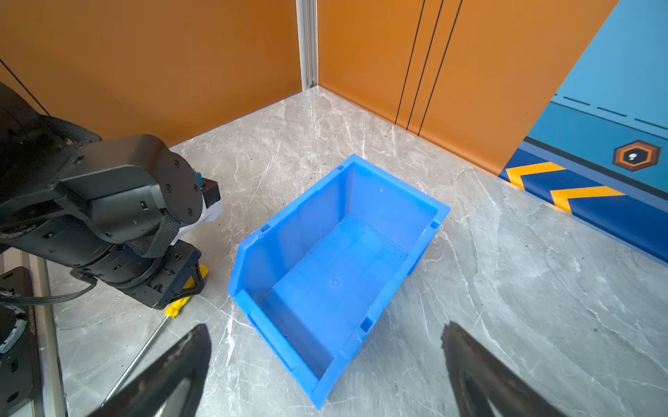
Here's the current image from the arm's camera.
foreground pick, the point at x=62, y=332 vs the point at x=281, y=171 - The point at x=62, y=332
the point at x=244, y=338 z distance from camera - 29 cm
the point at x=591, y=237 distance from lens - 39 cm
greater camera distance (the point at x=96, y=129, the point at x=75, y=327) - The point at x=96, y=129
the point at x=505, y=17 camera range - 39 cm
